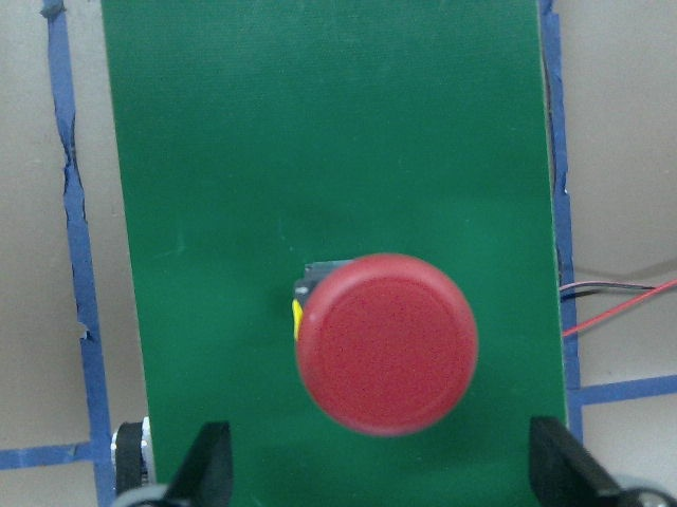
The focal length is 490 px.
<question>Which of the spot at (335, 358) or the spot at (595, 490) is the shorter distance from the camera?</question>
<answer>the spot at (595, 490)</answer>
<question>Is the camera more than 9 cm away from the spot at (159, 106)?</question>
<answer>yes</answer>
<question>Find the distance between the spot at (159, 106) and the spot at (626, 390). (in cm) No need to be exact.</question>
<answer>about 26 cm</answer>
